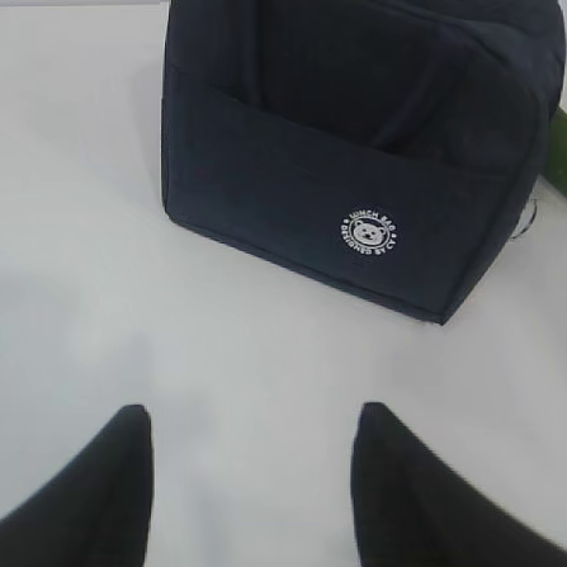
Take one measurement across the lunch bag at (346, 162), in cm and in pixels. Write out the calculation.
Physical span ≈ 23.5 cm
Edge pixels: (161, 162), (549, 162)
Apparent span = 549 - 161 = 388 px
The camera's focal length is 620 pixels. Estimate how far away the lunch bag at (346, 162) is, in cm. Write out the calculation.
Distance from the camera = focal length * physical span / apparent span = 620 * 23.5 / 388 = 37.6 cm
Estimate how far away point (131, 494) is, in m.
0.10
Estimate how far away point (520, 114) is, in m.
0.30
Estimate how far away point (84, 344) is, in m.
0.40
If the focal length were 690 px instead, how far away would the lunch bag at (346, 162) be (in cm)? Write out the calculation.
Distance from the camera = focal length * physical span / apparent span = 690 * 23.5 / 388 = 41.8 cm
